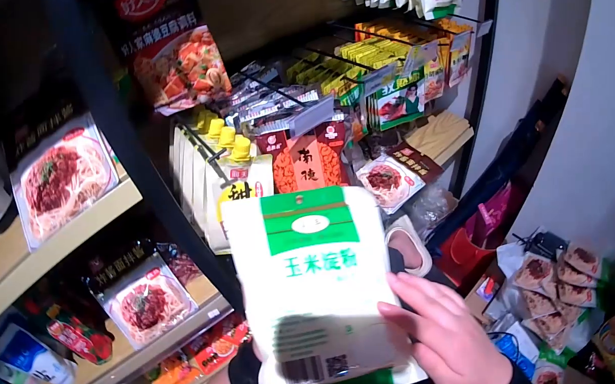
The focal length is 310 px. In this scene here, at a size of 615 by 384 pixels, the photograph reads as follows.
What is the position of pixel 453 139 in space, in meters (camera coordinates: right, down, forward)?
(0.460, -0.164, 0.905)

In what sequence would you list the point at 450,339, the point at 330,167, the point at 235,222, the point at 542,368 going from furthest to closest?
the point at 542,368 > the point at 330,167 > the point at 235,222 > the point at 450,339

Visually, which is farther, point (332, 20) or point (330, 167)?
point (332, 20)

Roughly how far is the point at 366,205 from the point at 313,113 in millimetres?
186

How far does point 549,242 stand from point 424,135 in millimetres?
532

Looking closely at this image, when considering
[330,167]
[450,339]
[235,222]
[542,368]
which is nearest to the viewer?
[450,339]

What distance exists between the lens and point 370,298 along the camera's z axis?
0.844ft

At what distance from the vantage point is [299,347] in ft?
0.742

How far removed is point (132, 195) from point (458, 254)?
108.8 centimetres

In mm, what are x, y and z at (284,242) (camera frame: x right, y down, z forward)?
(-20, 43, 268)

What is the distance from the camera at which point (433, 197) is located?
125.3cm

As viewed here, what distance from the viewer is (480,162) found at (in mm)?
1139

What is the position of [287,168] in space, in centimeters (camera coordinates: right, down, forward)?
(-3.3, -3.9, 52.1)

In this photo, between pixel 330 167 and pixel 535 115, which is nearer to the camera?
pixel 330 167

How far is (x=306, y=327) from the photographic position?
23.3 cm

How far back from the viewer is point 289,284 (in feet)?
0.807

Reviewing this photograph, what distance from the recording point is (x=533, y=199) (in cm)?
77.9

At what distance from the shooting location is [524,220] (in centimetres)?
82.0

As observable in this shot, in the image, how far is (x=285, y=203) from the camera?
0.978 ft

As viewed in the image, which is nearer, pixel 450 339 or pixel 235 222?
pixel 450 339

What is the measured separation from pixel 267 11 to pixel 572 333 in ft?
3.758

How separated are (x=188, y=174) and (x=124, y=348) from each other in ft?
1.136

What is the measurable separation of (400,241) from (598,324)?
709 millimetres
